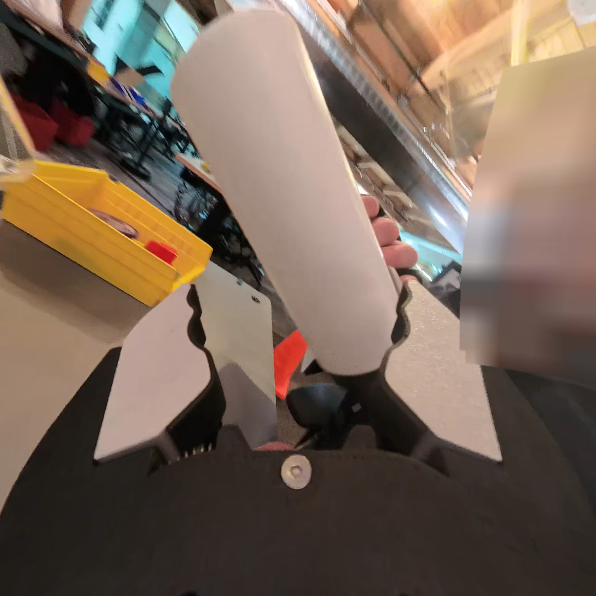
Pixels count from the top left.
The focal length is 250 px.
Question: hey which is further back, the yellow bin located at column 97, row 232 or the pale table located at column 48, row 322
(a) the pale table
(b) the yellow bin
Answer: (b)

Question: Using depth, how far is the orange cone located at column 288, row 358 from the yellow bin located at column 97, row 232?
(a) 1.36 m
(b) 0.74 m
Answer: (a)

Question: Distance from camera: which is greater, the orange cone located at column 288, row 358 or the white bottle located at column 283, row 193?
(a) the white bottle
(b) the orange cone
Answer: (b)

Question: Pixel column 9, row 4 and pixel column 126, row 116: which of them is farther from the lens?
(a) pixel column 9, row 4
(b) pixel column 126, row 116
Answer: (b)

